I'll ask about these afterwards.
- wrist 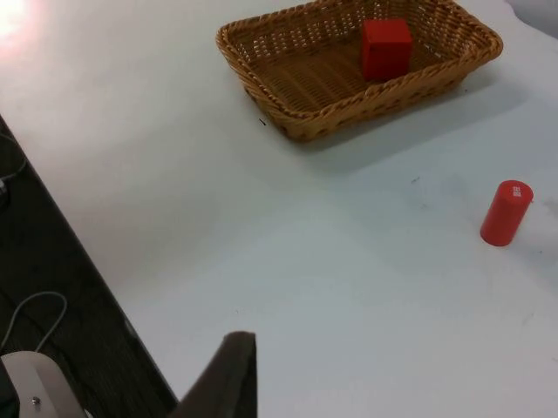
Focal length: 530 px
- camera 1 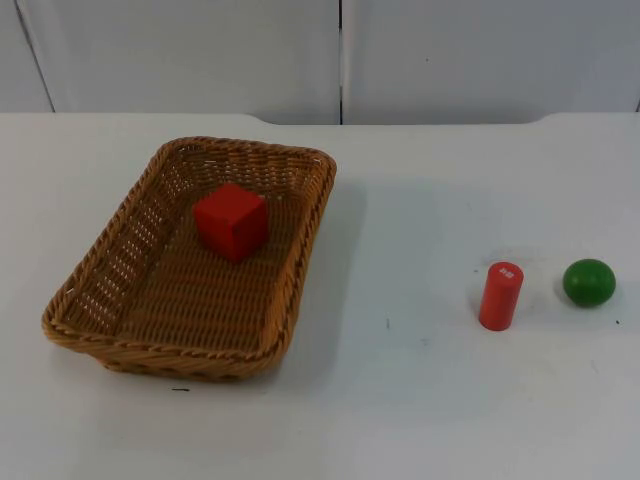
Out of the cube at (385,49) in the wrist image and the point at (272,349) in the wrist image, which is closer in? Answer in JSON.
{"value": "point at (272,349) in the wrist image"}

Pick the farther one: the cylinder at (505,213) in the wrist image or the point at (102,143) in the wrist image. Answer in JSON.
{"value": "point at (102,143) in the wrist image"}

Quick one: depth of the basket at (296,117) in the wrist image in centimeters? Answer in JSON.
{"value_cm": 52.2}

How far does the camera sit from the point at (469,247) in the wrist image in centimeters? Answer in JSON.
{"value_cm": 48.8}

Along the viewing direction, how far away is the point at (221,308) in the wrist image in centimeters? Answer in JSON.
{"value_cm": 44.4}

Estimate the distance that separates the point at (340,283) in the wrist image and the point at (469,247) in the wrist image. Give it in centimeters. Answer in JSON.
{"value_cm": 12.7}

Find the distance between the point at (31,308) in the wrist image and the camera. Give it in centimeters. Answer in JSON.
{"value_cm": 129.3}

